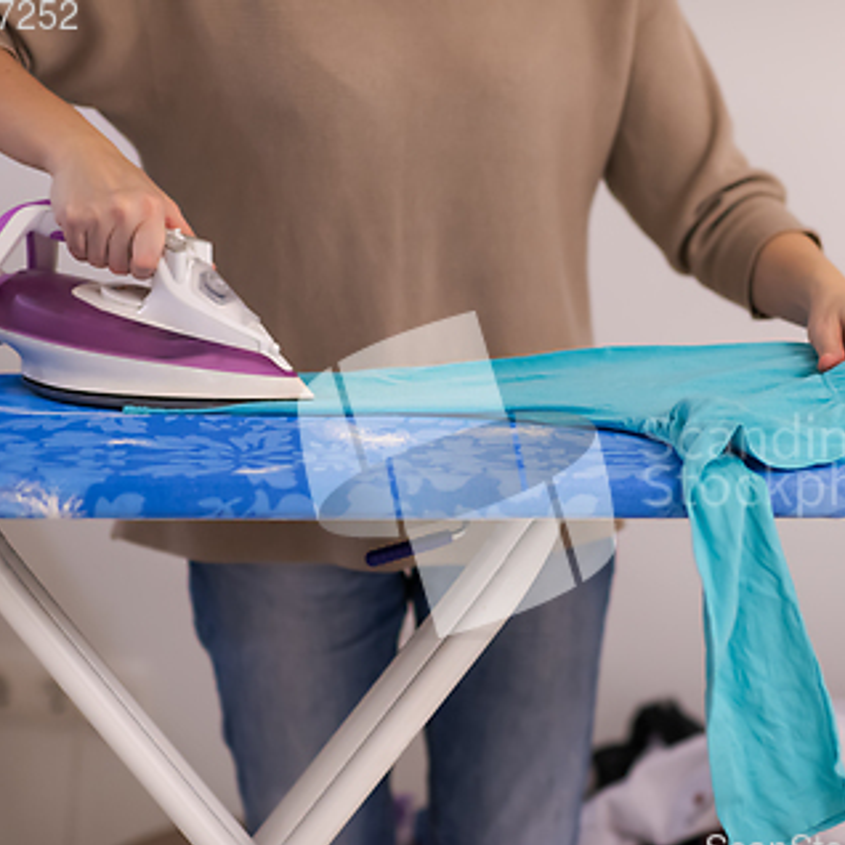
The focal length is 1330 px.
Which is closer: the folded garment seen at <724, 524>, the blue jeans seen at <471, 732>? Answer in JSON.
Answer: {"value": "folded garment"}
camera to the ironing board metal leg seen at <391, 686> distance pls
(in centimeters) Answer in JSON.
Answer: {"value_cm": 105.1}
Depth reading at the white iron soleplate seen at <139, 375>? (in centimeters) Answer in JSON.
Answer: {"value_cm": 106.5}
